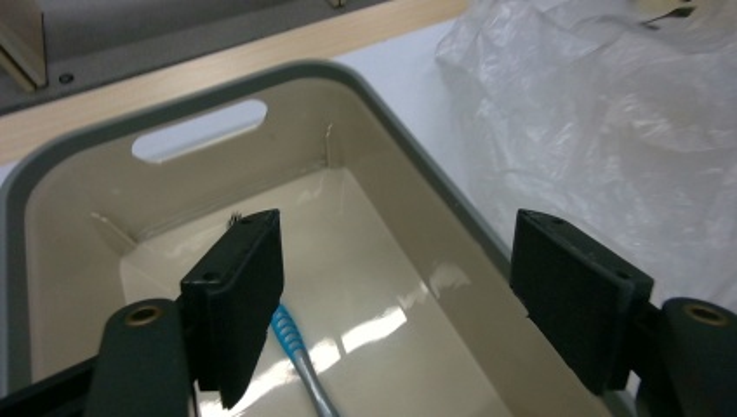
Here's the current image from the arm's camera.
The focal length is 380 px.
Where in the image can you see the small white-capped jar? I can't answer that: there isn't a small white-capped jar in the photo.
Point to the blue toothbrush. [299, 365]
